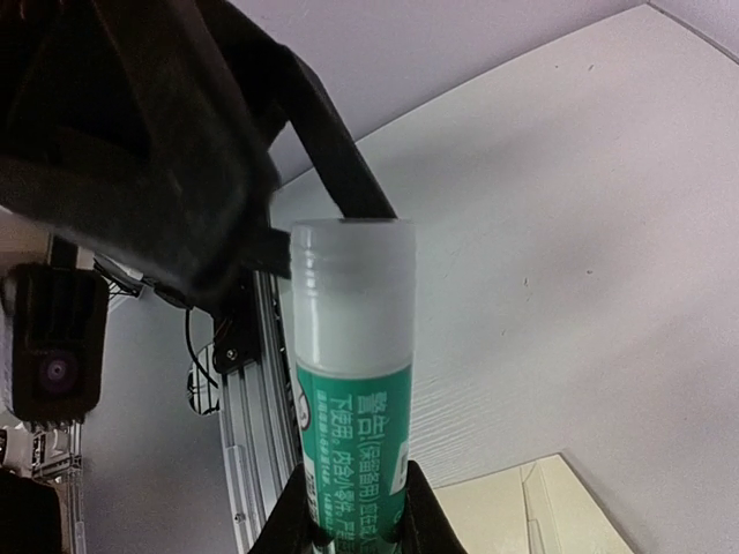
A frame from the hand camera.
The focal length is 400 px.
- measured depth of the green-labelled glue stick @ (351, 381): 5.6 centimeters
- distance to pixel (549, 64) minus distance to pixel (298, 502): 38.3 centimeters
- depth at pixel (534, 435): 29.1 centimeters
